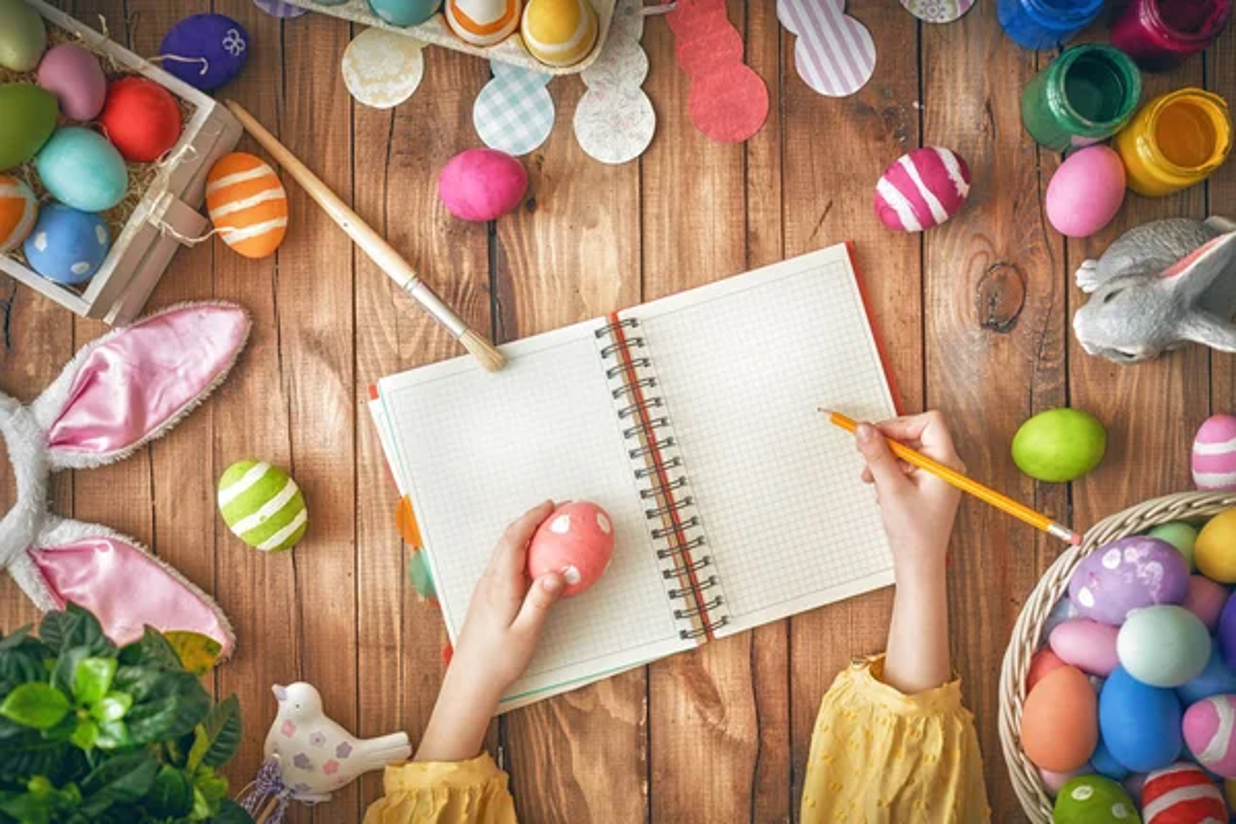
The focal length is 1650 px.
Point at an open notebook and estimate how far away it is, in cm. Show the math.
Location: (660, 464)
Opposite edges: (417, 518), (895, 410)
Apparent size = sqrt((895 - 417)**2 + (518 - 410)**2) = 490 px
Real size ~ 30.3 cm
Distance from the camera = focal length * real size / apparent size = 1650 * 30.3 / 490 = 102.0 cm
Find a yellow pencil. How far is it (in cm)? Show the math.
Location: (967, 485)
Opposite edges: (820, 410), (1080, 542)
Apparent size = sqrt((1080 - 820)**2 + (542 - 410)**2) = 292 px
Real size ~ 17.0 cm
Distance from the camera = focal length * real size / apparent size = 1650 * 17.0 / 292 = 96.1 cm
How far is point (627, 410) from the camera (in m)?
1.015
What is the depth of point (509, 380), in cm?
101.8
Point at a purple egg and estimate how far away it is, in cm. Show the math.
Location: (1129, 579)
Opposite edges: (1070, 592), (1187, 565)
Apparent size = sqrt((1187 - 1070)**2 + (592 - 565)**2) = 120 px
Real size ~ 6.8 cm
Distance from the camera = focal length * real size / apparent size = 1650 * 6.8 / 120 = 93.5 cm
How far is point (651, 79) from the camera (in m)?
1.026
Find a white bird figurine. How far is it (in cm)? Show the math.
Location: (322, 746)
Opposite edges: (270, 728), (406, 759)
Apparent size = sqrt((406 - 270)**2 + (759 - 728)**2) = 139 px
Real size ~ 8.6 cm
Distance from the camera = focal length * real size / apparent size = 1650 * 8.6 / 139 = 102.1 cm
